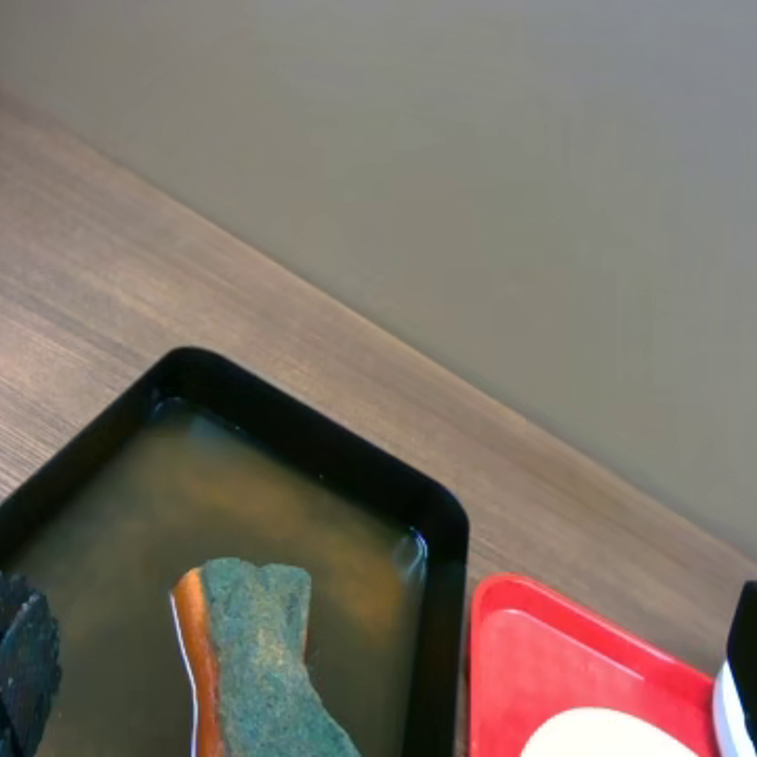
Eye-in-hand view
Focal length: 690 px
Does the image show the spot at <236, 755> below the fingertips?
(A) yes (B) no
A

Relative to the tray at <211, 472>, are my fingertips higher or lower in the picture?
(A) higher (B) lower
B

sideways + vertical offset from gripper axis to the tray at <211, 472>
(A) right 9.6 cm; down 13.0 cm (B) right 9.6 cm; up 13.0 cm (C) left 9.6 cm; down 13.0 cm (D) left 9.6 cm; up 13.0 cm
C

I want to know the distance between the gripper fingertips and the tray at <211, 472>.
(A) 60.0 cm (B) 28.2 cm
B

